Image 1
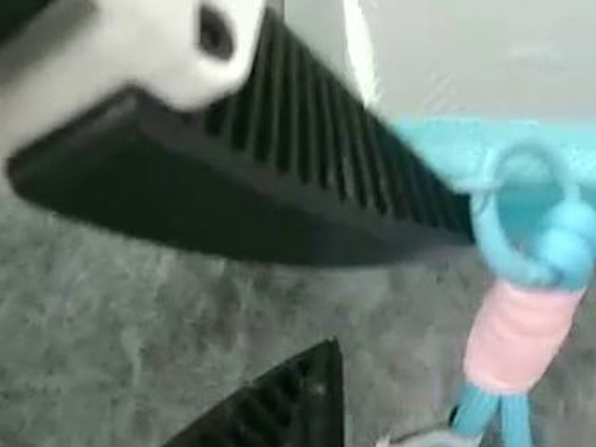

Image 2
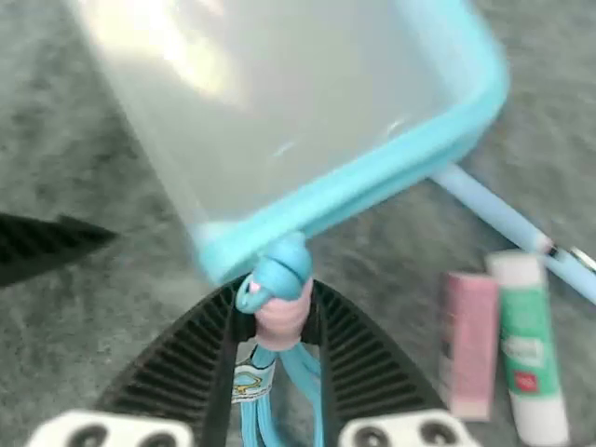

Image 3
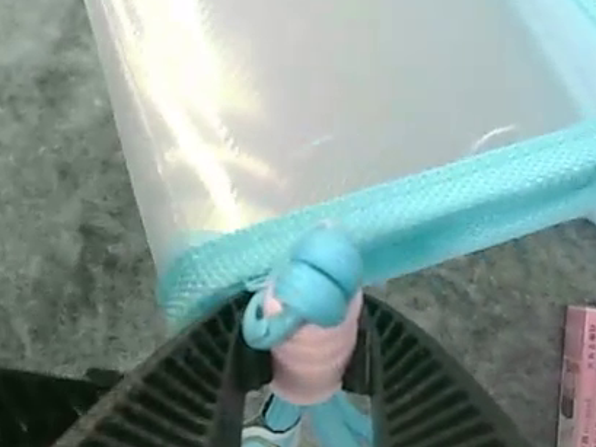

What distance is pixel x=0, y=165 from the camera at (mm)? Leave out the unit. 216
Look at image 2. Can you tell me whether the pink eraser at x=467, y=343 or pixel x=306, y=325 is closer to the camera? pixel x=306, y=325
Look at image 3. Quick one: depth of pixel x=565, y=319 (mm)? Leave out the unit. 218
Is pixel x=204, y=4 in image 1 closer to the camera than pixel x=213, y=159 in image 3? yes
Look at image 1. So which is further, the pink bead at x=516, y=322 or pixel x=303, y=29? pixel x=303, y=29
